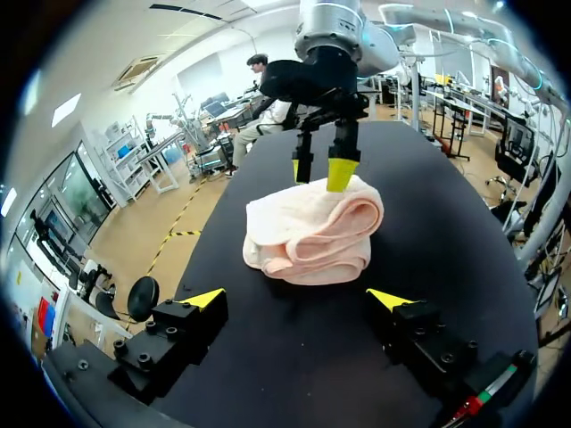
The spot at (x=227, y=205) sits 45.6 centimetres from the camera.
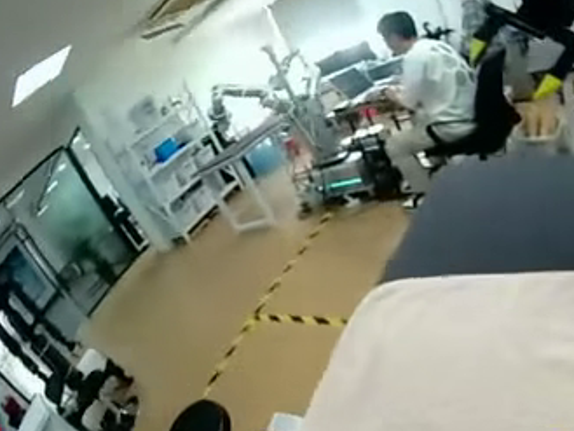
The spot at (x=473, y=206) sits 61.4 centimetres from the camera.
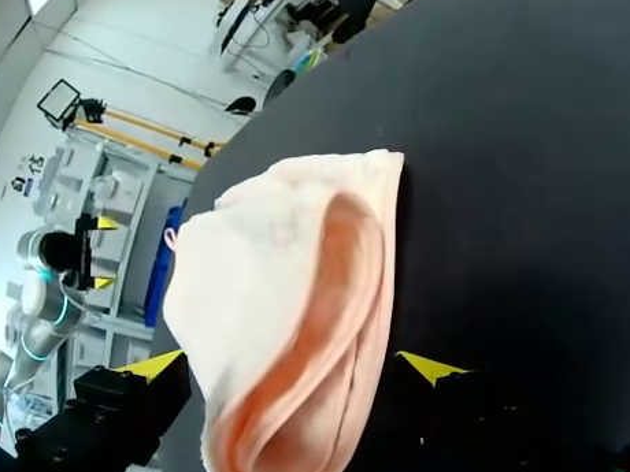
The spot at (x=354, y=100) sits 20.8 centimetres from the camera.
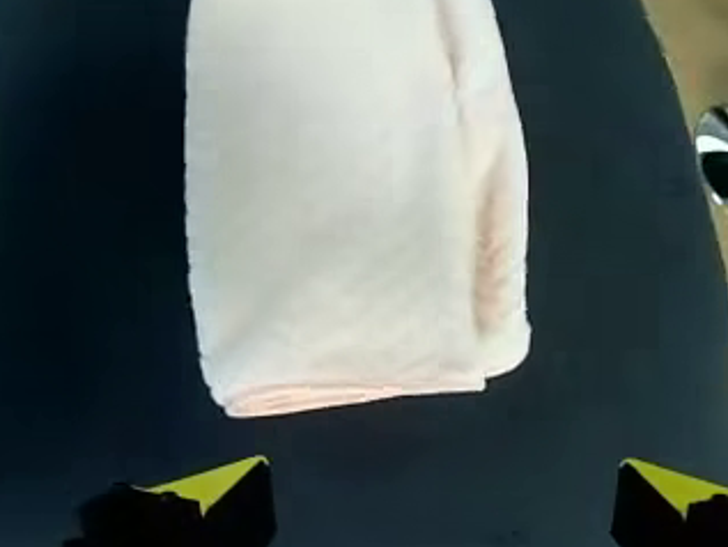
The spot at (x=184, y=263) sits 30.9 centimetres from the camera.
